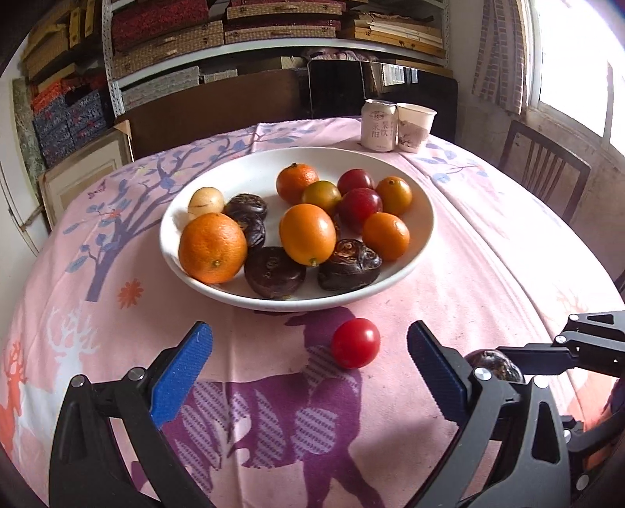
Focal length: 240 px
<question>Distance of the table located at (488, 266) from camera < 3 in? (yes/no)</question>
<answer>No</answer>
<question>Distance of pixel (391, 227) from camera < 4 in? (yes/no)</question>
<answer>No</answer>
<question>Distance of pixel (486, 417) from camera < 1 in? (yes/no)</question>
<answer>No</answer>
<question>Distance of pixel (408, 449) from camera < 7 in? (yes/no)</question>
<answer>Yes</answer>
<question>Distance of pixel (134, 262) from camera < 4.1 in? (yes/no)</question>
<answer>No</answer>
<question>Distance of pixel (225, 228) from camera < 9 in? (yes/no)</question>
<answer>Yes</answer>
